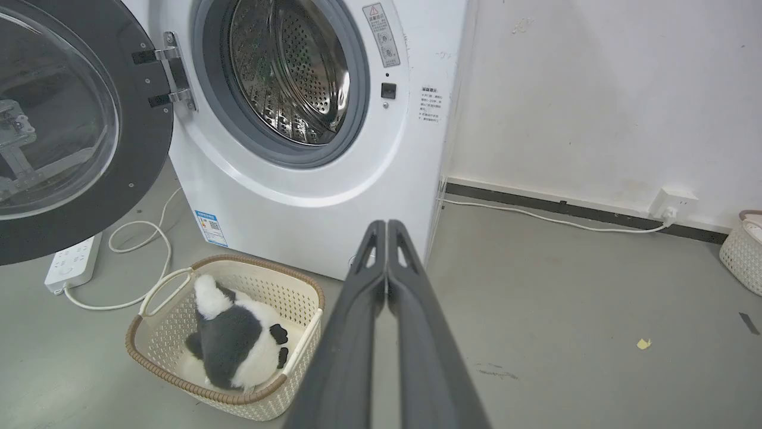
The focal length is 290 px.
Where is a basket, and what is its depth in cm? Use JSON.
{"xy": [278, 286], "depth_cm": 60.7}
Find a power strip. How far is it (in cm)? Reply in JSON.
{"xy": [72, 266], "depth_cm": 73.7}
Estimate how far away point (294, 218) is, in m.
0.642
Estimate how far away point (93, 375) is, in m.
0.547
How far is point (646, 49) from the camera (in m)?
0.703
